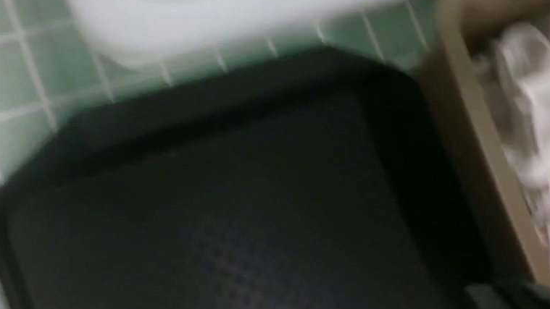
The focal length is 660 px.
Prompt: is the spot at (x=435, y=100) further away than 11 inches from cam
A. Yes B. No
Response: A.

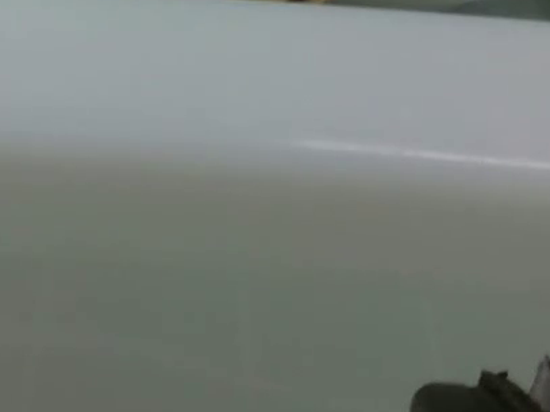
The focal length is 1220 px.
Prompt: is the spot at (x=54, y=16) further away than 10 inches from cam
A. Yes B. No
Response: B.

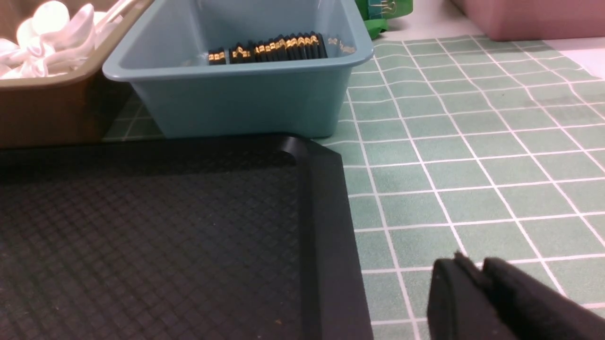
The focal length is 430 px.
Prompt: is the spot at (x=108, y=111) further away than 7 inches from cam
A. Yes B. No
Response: A.

